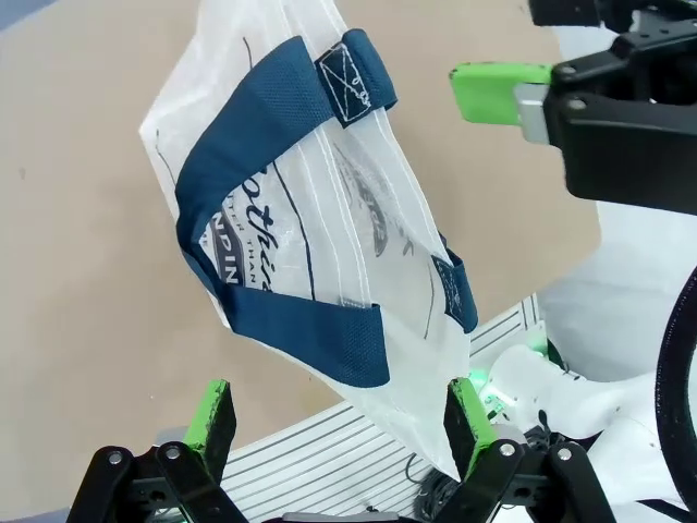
distance camera the spot at pixel 553,57
Measure in inches. A rough figure will do.
Answer: 24 inches from the camera.
What's the length of the vector from the spot at pixel 553,57 to the spot at pixel 433,102? Measure in inches. A rough figure will do.
Answer: Estimated: 14 inches.
From the camera, how far is the spot at pixel 466,503? Measure in inches. A rough figure will do.
Answer: Approximately 3 inches.
